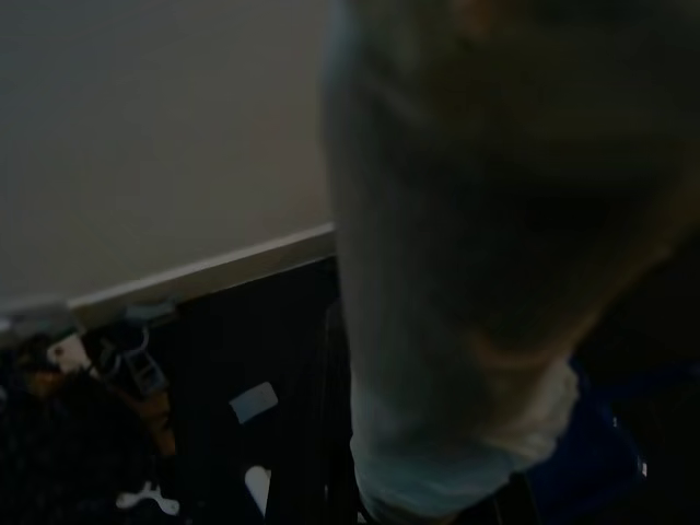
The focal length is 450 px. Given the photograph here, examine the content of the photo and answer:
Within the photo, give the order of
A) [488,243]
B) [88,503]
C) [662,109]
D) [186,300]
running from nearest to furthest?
1. [488,243]
2. [662,109]
3. [88,503]
4. [186,300]

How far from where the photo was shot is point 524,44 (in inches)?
3.54

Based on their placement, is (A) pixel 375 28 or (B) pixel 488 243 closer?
(B) pixel 488 243

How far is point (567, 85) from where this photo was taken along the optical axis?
0.086 meters

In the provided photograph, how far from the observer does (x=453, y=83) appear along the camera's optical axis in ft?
0.297

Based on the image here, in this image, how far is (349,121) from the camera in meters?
0.066

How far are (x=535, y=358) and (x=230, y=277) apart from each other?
76.3 cm

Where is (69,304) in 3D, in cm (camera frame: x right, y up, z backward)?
(-43.4, -7.1, -67.6)

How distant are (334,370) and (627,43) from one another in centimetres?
8.3

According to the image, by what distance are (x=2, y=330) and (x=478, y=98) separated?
79.0 cm

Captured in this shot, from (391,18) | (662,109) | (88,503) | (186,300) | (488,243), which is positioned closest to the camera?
(488,243)

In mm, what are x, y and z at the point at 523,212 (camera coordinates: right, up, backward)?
(21, 6, -56)

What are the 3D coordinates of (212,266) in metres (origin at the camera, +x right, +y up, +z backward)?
(-0.237, -0.014, -0.746)

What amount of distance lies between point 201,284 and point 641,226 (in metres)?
0.774

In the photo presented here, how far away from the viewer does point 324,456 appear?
0.060 m

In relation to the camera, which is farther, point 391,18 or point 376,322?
point 391,18

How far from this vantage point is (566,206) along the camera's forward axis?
56 mm

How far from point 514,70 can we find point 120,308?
0.768 meters

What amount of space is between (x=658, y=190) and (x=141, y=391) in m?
0.766

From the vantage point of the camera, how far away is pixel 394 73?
0.099m

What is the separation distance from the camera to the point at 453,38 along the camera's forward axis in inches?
3.76

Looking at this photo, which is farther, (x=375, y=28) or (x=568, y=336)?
(x=375, y=28)

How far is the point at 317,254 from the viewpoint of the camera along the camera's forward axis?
821 mm
